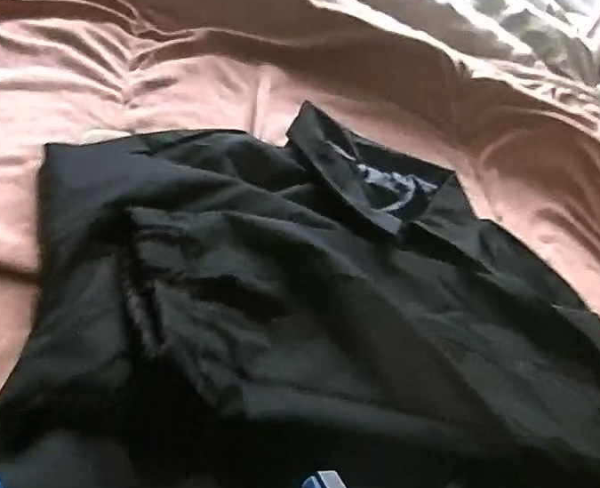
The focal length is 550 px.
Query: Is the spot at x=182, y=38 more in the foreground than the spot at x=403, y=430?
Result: Nope
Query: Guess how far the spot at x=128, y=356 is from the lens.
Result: 23.0 cm
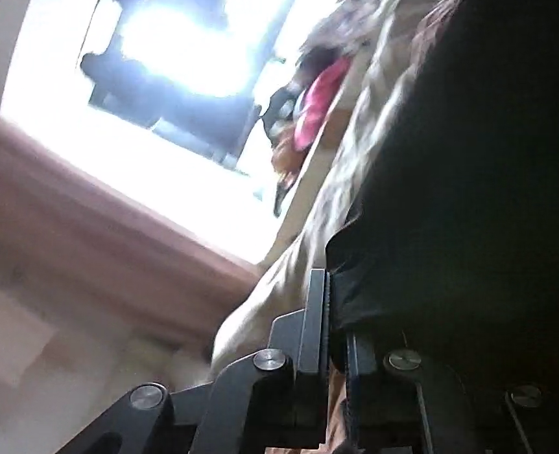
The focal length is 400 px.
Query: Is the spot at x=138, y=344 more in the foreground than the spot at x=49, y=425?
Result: Nope
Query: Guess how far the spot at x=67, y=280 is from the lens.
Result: 188.0 cm
